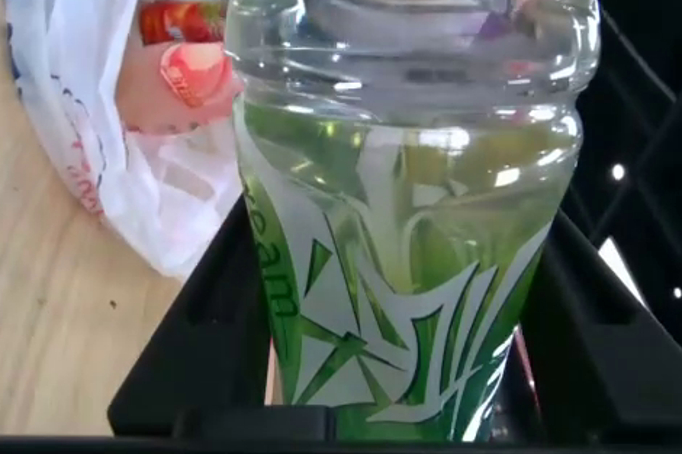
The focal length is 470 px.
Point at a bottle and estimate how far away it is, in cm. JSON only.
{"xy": [402, 260], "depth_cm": 7.8}
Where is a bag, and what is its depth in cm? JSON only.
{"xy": [84, 158], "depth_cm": 24.0}
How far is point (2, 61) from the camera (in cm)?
22.8
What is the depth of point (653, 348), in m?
0.074
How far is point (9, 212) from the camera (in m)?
0.219
